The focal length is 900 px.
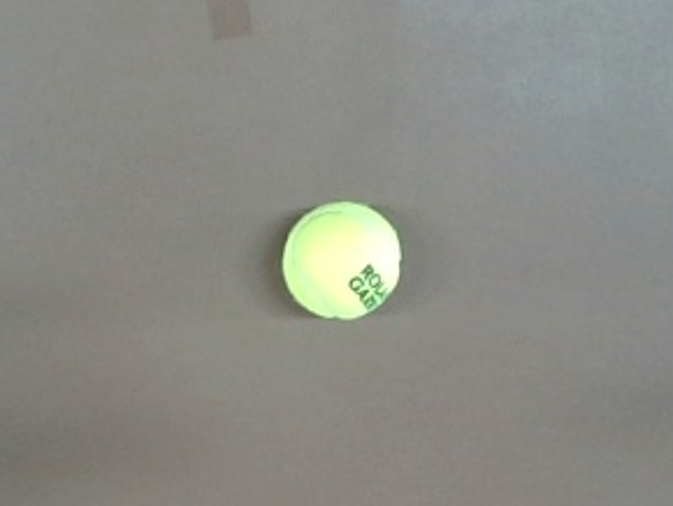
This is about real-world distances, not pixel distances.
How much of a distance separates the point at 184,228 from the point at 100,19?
129 millimetres

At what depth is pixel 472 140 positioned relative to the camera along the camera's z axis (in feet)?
1.80

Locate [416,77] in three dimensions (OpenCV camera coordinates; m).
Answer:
(0.046, -0.102, 0.540)

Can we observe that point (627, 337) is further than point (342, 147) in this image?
Yes

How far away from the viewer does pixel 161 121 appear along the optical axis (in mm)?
528

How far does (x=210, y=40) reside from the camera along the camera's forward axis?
0.52 metres

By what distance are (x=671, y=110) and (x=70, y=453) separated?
42.3 centimetres

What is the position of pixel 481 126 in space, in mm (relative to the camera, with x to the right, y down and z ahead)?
(85, -74, 548)

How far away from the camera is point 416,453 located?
0.58m

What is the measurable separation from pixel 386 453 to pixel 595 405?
0.14m

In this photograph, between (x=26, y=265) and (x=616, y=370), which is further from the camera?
(x=616, y=370)

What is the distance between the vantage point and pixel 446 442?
0.58m

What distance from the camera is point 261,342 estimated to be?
21.83 inches

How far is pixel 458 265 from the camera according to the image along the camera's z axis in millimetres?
560

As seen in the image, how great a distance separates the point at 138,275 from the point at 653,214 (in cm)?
31.6

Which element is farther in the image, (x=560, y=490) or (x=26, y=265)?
(x=560, y=490)

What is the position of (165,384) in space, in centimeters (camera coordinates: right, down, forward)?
(-10.7, 8.2, 55.2)

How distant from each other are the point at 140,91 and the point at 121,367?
0.551 feet

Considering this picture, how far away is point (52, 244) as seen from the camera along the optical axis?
0.53m

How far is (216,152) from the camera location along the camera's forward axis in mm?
534

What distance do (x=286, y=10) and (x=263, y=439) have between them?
261 millimetres
